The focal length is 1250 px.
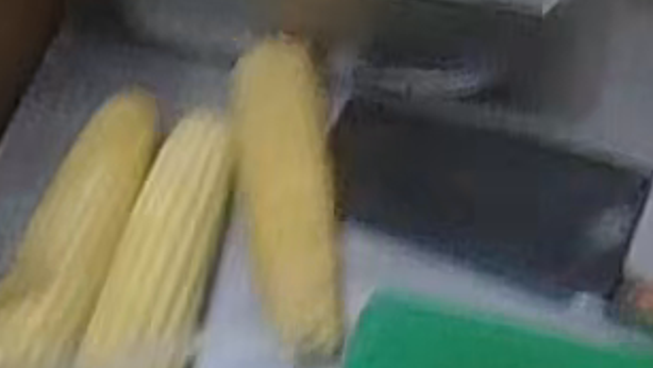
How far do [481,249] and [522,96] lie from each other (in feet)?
0.40

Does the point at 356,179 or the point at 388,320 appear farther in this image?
the point at 356,179

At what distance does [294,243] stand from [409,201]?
10.5 cm

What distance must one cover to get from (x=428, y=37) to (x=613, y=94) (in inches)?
5.23

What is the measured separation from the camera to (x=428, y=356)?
26.56 inches

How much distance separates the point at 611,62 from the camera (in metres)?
0.81

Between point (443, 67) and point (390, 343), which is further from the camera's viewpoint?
point (443, 67)

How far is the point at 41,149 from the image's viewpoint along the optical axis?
0.78 meters

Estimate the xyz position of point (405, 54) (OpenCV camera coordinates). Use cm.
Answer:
(4.9, -8.1, 78.3)

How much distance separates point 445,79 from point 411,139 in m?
0.06

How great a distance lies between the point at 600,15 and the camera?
80.1 centimetres

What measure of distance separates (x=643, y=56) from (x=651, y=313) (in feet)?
0.62

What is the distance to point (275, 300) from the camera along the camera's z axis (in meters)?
0.68

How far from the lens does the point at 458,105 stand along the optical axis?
2.647 feet

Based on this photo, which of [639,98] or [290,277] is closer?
[290,277]

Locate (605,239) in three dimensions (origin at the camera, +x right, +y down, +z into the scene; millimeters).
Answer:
(164, 32, 739)

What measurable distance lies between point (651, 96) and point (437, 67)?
145 millimetres

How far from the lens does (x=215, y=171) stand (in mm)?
721

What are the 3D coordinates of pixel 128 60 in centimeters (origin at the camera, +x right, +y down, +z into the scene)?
(-12.8, -8.0, 80.8)

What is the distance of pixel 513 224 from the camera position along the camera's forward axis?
29.78 inches

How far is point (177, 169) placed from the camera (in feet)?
2.36
